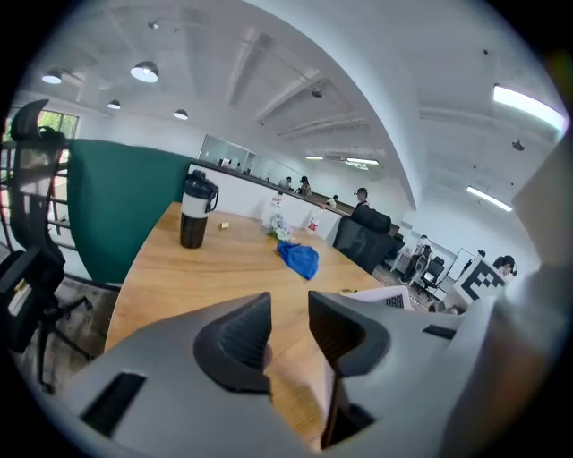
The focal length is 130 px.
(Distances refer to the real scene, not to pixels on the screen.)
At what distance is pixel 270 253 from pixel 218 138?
5.556m

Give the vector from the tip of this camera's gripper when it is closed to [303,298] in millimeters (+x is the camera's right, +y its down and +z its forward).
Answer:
(39, 148, 245)

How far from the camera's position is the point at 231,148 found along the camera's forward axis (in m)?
4.685

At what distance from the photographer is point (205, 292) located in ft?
0.812

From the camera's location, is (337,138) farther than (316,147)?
No

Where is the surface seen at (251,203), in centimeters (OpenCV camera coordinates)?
(-21.1, -14.5, 78.2)

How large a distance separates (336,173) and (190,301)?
585.3 cm

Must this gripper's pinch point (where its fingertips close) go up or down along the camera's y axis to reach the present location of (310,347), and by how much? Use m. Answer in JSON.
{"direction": "down", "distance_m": 0.190}

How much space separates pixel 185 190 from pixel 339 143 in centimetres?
504.0

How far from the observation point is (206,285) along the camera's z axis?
0.265 meters

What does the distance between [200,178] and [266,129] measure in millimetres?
5893

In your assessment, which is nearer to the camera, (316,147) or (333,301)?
(333,301)

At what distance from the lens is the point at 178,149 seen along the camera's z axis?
12.218 feet

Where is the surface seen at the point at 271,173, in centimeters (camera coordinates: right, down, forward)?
(-62.9, -229.9, 550.4)

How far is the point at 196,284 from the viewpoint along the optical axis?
0.256 metres

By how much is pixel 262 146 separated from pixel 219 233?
18.481 ft

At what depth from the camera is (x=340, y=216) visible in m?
1.222

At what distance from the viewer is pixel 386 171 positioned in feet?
12.401

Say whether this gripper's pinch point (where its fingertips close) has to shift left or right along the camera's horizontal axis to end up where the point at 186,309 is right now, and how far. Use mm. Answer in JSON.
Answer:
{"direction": "left", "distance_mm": 194}

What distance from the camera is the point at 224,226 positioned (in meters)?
0.546

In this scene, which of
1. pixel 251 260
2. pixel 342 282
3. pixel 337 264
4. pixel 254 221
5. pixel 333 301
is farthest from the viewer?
pixel 254 221

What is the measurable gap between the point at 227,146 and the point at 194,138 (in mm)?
1302

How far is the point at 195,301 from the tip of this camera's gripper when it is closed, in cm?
23.8

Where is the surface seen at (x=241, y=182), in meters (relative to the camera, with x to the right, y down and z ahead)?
(-0.249, -0.247, 0.701)

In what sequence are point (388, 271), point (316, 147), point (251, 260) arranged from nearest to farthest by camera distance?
point (251, 260) → point (388, 271) → point (316, 147)

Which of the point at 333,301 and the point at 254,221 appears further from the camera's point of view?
the point at 254,221

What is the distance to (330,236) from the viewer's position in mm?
1255
